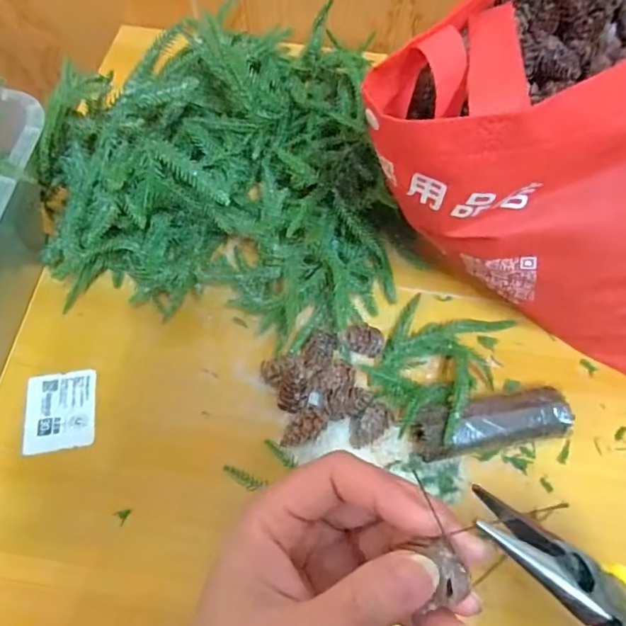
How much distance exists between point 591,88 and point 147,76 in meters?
0.32

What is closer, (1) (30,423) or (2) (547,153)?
(2) (547,153)

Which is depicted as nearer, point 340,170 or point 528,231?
point 528,231

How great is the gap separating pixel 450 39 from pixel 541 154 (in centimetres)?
7.5

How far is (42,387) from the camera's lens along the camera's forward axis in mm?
410

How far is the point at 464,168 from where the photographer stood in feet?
0.93

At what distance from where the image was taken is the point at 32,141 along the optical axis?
0.35m

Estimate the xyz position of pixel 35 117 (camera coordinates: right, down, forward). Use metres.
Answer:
(-0.181, -0.128, 0.359)

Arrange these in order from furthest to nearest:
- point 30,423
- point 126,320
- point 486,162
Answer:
point 126,320
point 30,423
point 486,162

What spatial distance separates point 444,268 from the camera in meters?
0.46

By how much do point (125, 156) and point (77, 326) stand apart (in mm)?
143

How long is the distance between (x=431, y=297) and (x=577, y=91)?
0.21 metres

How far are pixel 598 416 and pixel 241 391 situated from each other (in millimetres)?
265

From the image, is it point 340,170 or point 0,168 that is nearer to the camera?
point 0,168

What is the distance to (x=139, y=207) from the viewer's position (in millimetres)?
396

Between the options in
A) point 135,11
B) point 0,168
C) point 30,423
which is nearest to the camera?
point 0,168

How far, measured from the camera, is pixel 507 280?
382 mm

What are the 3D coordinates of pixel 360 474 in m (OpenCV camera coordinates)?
(0.016, 0.055, 0.188)

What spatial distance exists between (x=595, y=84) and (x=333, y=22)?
0.40m

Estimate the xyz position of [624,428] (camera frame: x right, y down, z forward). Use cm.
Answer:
(22.7, 8.4, 40.1)

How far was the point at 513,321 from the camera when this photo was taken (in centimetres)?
43.7

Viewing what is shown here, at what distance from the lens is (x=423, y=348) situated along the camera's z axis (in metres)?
0.41

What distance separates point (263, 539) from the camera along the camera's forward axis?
0.19 m
